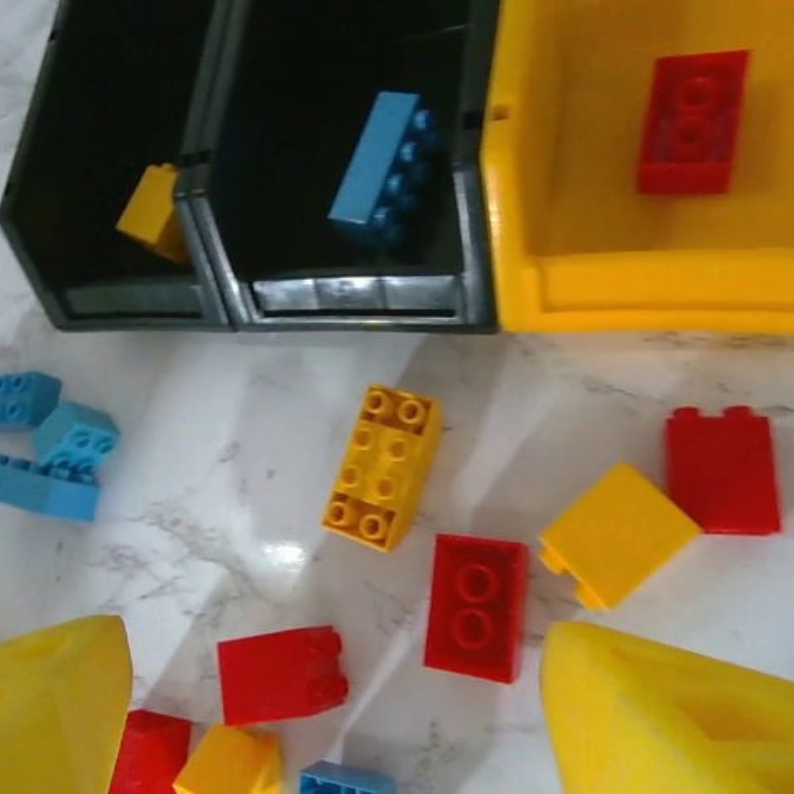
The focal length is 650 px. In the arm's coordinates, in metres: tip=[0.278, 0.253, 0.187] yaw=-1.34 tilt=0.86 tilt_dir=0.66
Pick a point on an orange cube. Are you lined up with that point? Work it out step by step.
Orange cube: pixel (619, 533)
Spot straight below the gripper: (530, 636)
Offset right in the image ≈ 0.033 m
Offset up in the image ≈ 0.031 m
Image right, in the arm's axes = (cos(yaw), sin(yaw)) = (cos(-1.34), sin(-1.34)) = (0.229, -0.973)
Image up, in the arm's axes = (-sin(yaw), cos(yaw)) = (0.973, 0.229)
Move = offset right × image right + offset up × image up = 0.033 × (0.229, -0.973) + 0.031 × (0.973, 0.229) = (0.038, -0.025) m
New position = tip + move = (0.278, 0.253) + (0.038, -0.025) = (0.316, 0.228) m
Length of the move = √(0.038² + (-0.025)²) = 0.045 m
Lined up (within 0.02 m)? 0.045 ≥ 0.02, so no
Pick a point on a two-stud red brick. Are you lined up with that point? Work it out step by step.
Two-stud red brick: pixel (477, 606)
Spot straight below the gripper: (530, 636)
Offset right in the image ≈ -0.018 m
Offset up in the image ≈ 0.009 m
Image right, in the arm's axes = (cos(yaw), sin(yaw)) = (cos(-1.34), sin(-1.34)) = (0.229, -0.973)
Image up, in the arm's axes = (-sin(yaw), cos(yaw)) = (0.973, 0.229)
Move = offset right × image right + offset up × image up = -0.018 × (0.229, -0.973) + 0.009 × (0.973, 0.229) = (0.005, 0.020) m
New position = tip + move = (0.278, 0.253) + (0.005, 0.020) = (0.283, 0.273) m
Length of the move = √(0.005² + 0.020²) = 0.021 m
Lined up (within 0.02 m)? 0.021 ≥ 0.02, so no
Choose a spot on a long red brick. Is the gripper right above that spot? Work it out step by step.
Long red brick: pixel (693, 121)
Spot straight below the gripper: (530, 636)
Offset right in the image ≈ 0.078 m
Offset up in the image ≈ 0.178 m
Image right, in the arm's axes = (cos(yaw), sin(yaw)) = (cos(-1.34), sin(-1.34)) = (0.229, -0.973)
Image up, in the arm's axes = (-sin(yaw), cos(yaw)) = (0.973, 0.229)
Move = offset right × image right + offset up × image up = 0.078 × (0.229, -0.973) + 0.178 × (0.973, 0.229) = (0.191, -0.035) m
New position = tip + move = (0.278, 0.253) + (0.191, -0.035) = (0.469, 0.218) m
Length of the move = √(0.191² + (-0.035)²) = 0.194 m
Lined up (within 0.02 m)? 0.194 ≥ 0.02, so no
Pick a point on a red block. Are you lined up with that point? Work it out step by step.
Red block: pixel (723, 470)
Spot straight below the gripper: (530, 636)
Offset right in the image ≈ 0.067 m
Offset up in the image ≈ 0.052 m
Image right, in the arm's axes = (cos(yaw), sin(yaw)) = (cos(-1.34), sin(-1.34)) = (0.229, -0.973)
Image up, in the arm's axes = (-sin(yaw), cos(yaw)) = (0.973, 0.229)
Move = offset right × image right + offset up × image up = 0.067 × (0.229, -0.973) + 0.052 × (0.973, 0.229) = (0.066, -0.053) m
New position = tip + move = (0.278, 0.253) + (0.066, -0.053) = (0.344, 0.200) m
Length of the move = √(0.066² + (-0.053)²) = 0.085 m
Lined up (within 0.02 m)? 0.085 ≥ 0.02, so no
